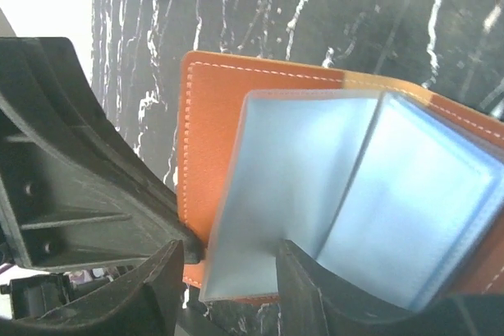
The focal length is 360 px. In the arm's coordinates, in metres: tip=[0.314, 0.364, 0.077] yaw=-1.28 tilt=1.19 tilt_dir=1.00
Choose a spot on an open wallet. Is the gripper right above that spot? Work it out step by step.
Open wallet: pixel (213, 106)
Going straight down, the gripper lands at: (317, 229)
Offset right in the picture ~ 0.012 m, after correcting for the viewing angle (in raw pixels, the point is left of the landing spot)
Offset up in the picture ~ 0.054 m
Picture right, in the arm's axes = (cos(yaw), sin(yaw)) = (cos(-1.28), sin(-1.28)) = (0.287, -0.958)
Picture up, in the arm's axes = (-sin(yaw), cos(yaw)) = (0.958, 0.287)
Move = offset right * picture right + offset up * picture up = 0.012 * (0.287, -0.958) + 0.054 * (0.958, 0.287) = (0.055, 0.004) m
Target = tip + move = (0.314, 0.364) + (0.055, 0.004) = (0.369, 0.368) m
Distance to move = sqrt(0.055**2 + 0.004**2) = 0.055 m
Lined up (within 0.02 m)? 0.055 >= 0.02, so no
